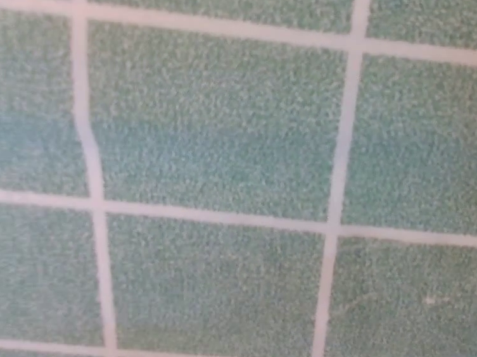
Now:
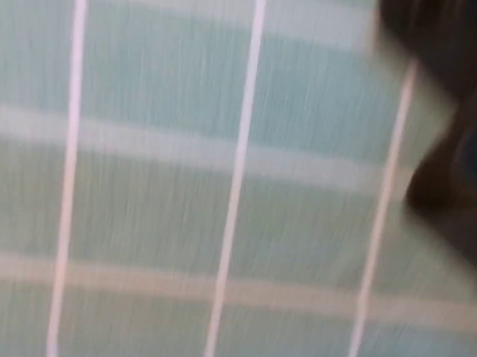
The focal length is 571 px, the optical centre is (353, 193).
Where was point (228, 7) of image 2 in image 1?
out of view
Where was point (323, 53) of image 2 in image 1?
out of view
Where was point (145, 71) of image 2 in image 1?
out of view
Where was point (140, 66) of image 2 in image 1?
out of view
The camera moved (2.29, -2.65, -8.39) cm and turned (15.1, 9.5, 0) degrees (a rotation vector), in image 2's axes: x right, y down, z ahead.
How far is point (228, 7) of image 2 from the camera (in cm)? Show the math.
Same point in image 1: out of view, so can't triangulate
Depth by eye ≈ 16.7 cm
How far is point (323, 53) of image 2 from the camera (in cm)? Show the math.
Same point in image 1: out of view, so can't triangulate
Depth by eye ≈ 17.5 cm
